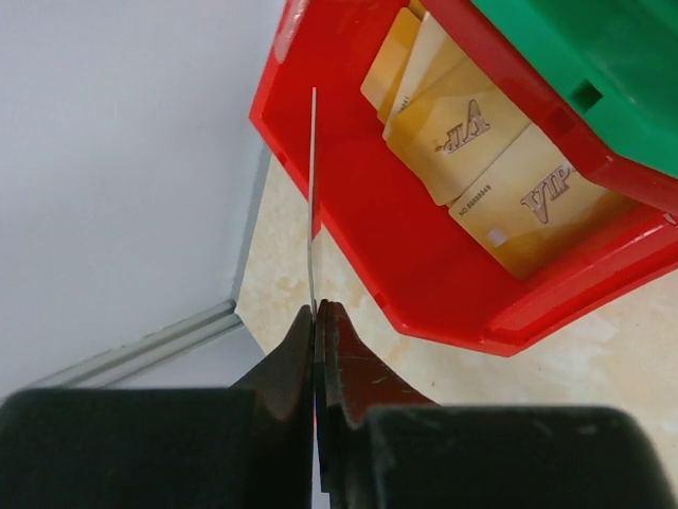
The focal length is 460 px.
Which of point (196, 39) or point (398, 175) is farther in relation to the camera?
point (196, 39)

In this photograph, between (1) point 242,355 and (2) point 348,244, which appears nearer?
(2) point 348,244

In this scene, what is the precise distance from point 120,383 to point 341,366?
0.494m

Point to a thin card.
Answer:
[311,191]

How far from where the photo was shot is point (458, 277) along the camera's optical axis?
235 mm

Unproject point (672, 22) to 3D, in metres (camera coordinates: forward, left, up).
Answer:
(0.155, -0.111, 0.078)

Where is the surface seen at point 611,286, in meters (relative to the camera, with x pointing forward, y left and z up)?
(0.177, -0.104, -0.012)

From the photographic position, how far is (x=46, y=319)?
401 millimetres

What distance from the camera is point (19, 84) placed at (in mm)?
248

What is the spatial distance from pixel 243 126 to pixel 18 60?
165mm

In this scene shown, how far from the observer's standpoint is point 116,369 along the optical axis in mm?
507

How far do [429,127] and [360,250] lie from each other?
7.8 centimetres

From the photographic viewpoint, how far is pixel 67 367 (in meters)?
0.480

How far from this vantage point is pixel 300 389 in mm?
83

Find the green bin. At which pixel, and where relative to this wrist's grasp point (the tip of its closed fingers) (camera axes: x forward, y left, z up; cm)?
[629,73], offset (-2.6, -8.2, 6.7)

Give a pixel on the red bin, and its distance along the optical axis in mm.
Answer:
(366, 228), 235 mm

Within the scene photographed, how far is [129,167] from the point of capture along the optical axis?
13.22 inches

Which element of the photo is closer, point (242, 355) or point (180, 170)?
point (180, 170)

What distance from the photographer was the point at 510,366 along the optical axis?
0.271 m

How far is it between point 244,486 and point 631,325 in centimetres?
22.9
